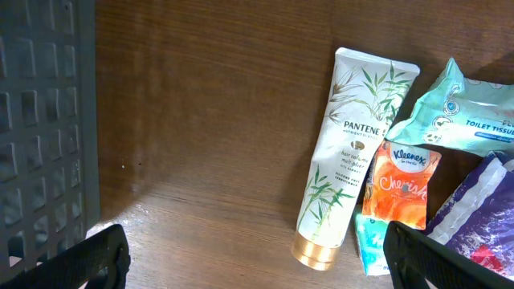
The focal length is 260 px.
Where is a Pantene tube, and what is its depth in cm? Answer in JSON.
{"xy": [345, 152], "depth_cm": 24.1}
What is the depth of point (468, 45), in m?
0.236
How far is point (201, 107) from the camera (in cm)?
28.3
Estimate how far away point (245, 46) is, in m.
0.262
